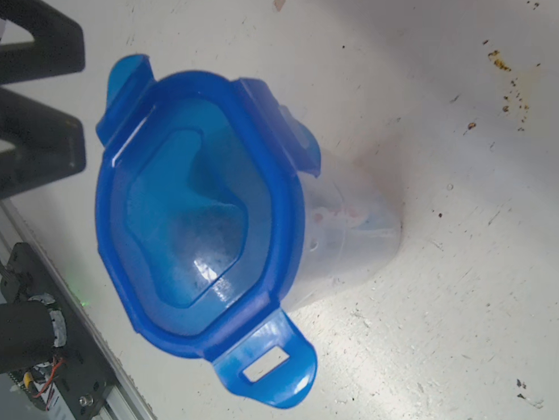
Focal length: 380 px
**Question:** What depth would a depth sensor at the camera report for the spot at pixel (x=504, y=50)?
**Answer:** Approx. 21.2 cm

**Question:** The spot at pixel (x=16, y=341) — depth?
**Answer:** Approx. 36.2 cm

**Question:** What distance is there between the spot at pixel (x=178, y=176) and the spot at pixel (x=504, y=50)?
**Answer:** Approx. 19.0 cm

**Question:** In this image, which is closer: the spot at pixel (x=61, y=303) or the spot at pixel (x=129, y=122)?
**Answer:** The spot at pixel (x=129, y=122)

**Question:** camera distance: the spot at pixel (x=27, y=385) less than the spot at pixel (x=178, y=176)?
**Answer:** Nope

